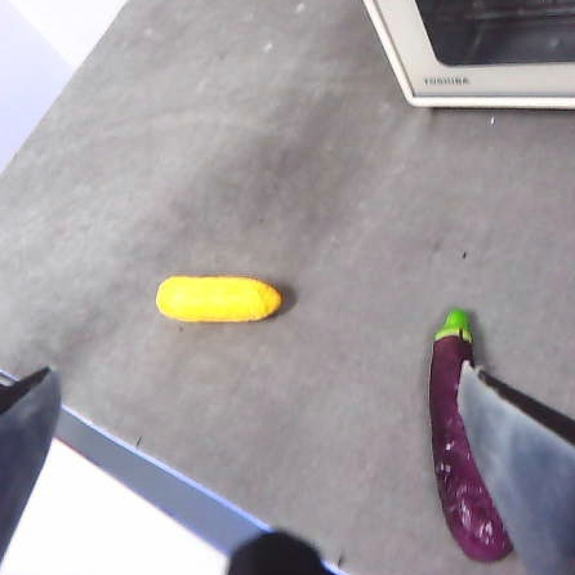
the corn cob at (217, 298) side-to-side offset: left: 1.8 in
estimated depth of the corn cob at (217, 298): 20.3 in
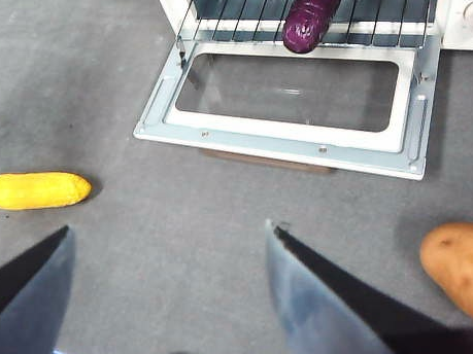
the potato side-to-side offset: right: 8.4 in
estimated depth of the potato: 13.7 in
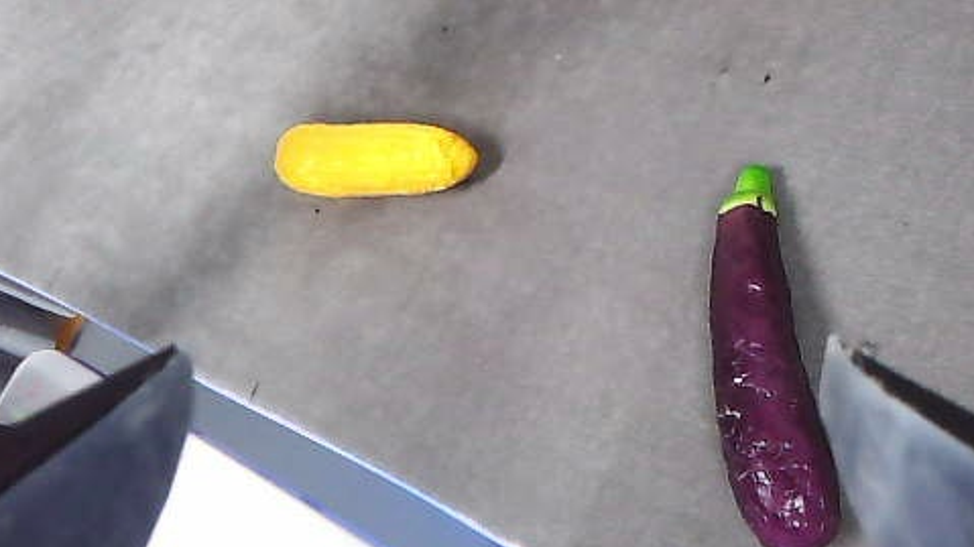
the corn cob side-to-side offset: left: 3.1 in
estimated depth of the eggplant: 14.2 in
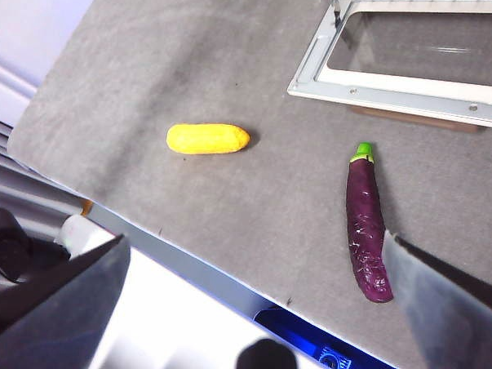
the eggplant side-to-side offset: right: 4.0 in
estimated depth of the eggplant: 13.9 in
